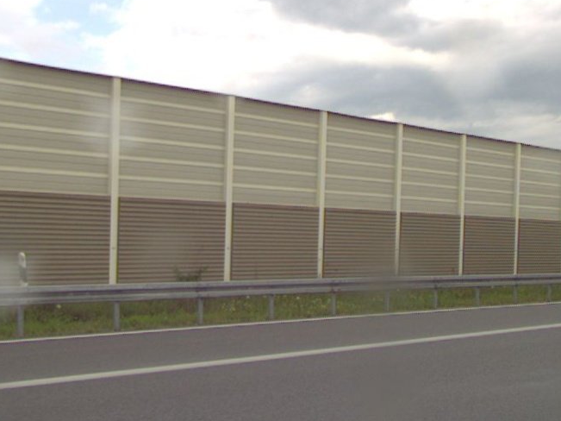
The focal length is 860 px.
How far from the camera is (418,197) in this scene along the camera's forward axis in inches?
1237

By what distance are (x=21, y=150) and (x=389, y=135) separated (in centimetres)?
1411

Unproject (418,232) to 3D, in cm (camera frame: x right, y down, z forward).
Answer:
(487, 78, 3112)

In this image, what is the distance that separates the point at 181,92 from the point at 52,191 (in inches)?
195

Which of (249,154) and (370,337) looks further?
(249,154)

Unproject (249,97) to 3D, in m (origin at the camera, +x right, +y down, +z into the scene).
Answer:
(-0.95, -3.22, 25.43)

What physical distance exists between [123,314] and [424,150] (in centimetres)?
1616

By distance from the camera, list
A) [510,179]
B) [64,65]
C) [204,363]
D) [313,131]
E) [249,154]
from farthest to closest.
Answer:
[510,179]
[313,131]
[249,154]
[64,65]
[204,363]

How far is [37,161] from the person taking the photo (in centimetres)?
2050

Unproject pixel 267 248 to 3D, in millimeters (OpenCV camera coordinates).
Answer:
(-420, 1096, 25844)

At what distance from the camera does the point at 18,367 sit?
32.8 ft

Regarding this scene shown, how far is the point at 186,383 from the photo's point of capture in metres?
9.03

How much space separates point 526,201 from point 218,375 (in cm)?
2934

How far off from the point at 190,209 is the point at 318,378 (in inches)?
573

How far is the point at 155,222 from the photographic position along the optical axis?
22849mm

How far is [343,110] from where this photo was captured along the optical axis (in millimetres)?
28432

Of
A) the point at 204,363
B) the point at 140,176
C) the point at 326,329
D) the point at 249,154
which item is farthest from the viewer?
the point at 249,154

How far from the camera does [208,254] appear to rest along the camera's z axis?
2415cm

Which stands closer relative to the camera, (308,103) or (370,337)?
(370,337)

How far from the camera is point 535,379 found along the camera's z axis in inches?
383

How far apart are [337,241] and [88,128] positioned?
9.78 metres

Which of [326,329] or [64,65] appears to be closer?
[326,329]

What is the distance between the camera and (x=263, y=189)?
1020 inches
